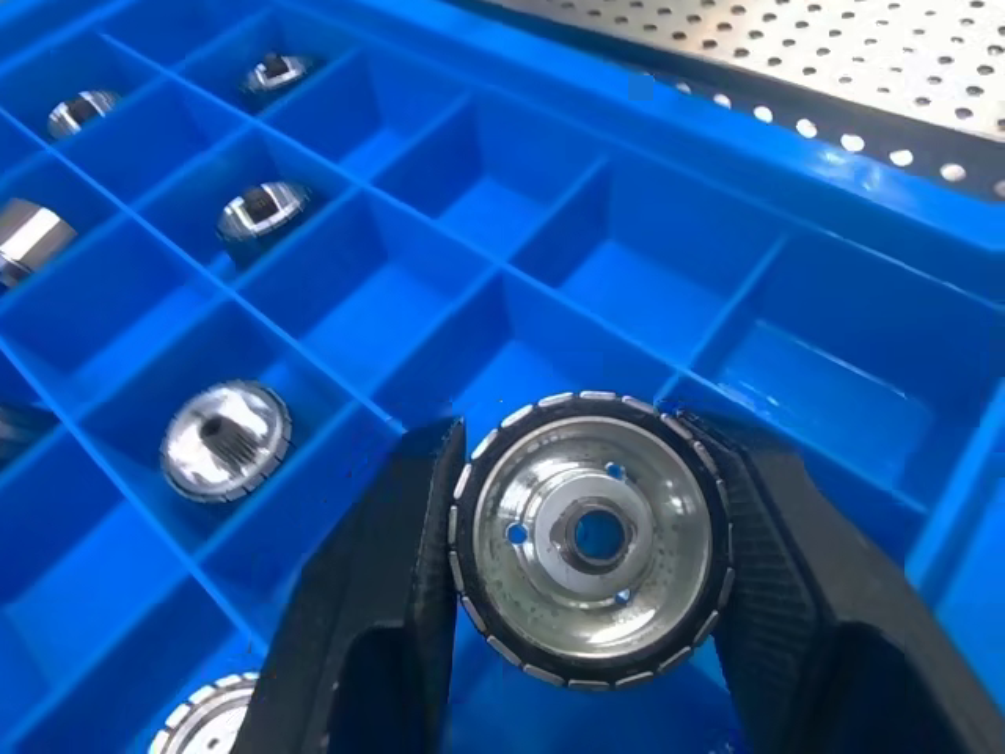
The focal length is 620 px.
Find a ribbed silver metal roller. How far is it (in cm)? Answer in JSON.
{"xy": [588, 538], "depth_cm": 8.1}
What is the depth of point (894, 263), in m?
0.138
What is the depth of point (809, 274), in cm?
15.5
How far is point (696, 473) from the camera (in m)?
0.082
